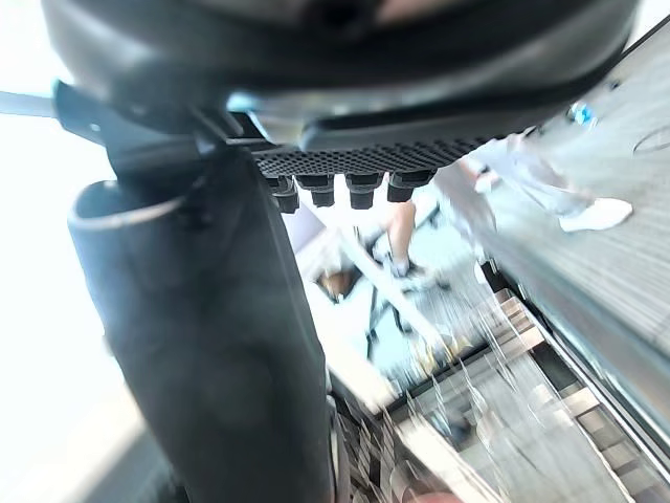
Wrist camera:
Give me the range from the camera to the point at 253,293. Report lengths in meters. around 0.054 m
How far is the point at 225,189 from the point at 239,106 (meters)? around 0.013 m
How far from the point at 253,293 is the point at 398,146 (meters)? around 0.038 m
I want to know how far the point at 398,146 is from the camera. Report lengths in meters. around 0.060 m
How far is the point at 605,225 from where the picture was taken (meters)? around 1.156 m
